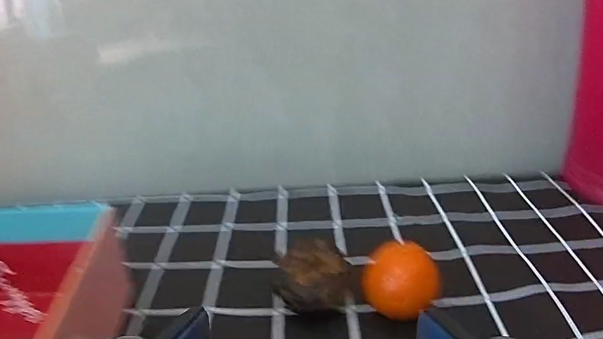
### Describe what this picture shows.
A round orange object and a dark brown lumpy one sit side by side on a black surface with a white grid, with a red and blue box-like item at the left and something bright pink at the right.

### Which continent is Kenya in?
Kenya is in Africa.

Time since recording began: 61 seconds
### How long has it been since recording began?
61 seconds

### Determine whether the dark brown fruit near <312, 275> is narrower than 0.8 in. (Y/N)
N

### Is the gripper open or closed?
The gripper looks open.

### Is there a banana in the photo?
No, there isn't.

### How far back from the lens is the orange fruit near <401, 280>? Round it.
9 in

